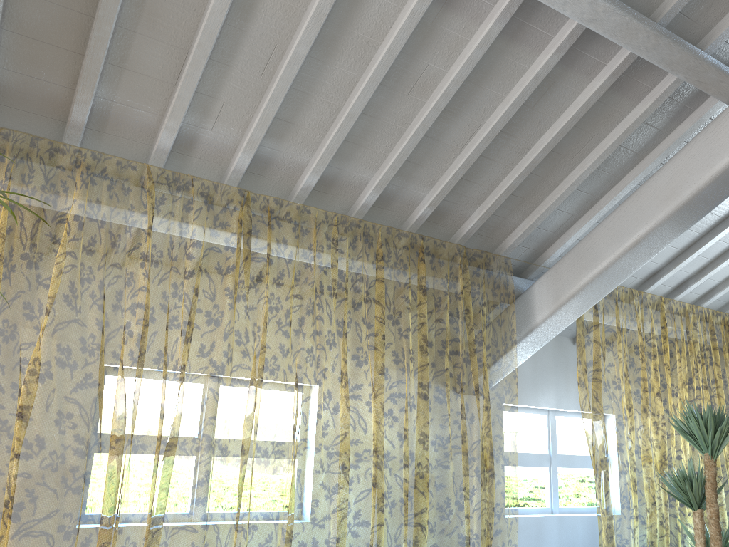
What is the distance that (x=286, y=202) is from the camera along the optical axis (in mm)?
9463

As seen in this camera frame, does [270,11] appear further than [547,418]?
No

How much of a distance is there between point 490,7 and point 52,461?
7529 millimetres

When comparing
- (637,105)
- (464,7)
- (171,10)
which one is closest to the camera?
(171,10)

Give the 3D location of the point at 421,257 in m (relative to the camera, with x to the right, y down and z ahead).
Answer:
(1.33, -0.37, 14.66)

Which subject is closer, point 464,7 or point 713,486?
point 464,7

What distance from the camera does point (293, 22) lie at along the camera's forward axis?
9.88 ft

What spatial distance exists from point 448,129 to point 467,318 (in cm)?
1110

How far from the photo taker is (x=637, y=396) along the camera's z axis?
1098 centimetres

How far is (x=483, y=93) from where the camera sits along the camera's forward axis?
141 inches

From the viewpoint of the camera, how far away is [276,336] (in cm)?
917

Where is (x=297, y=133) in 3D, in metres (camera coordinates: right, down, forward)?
(-0.38, -0.78, 3.53)

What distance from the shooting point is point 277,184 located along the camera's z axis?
380cm

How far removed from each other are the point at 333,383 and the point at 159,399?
241 centimetres

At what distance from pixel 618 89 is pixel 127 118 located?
9.13 feet

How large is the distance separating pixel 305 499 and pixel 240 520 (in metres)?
0.92

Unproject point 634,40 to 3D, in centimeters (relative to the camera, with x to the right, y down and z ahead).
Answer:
(135, -117, 316)

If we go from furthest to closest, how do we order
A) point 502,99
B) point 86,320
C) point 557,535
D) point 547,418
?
point 86,320, point 547,418, point 557,535, point 502,99

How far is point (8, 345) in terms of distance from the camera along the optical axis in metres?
8.47

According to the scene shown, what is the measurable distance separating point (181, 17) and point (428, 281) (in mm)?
7104

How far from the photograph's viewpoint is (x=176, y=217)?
8.76 metres

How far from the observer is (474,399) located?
9366 millimetres

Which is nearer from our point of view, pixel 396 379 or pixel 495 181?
pixel 495 181
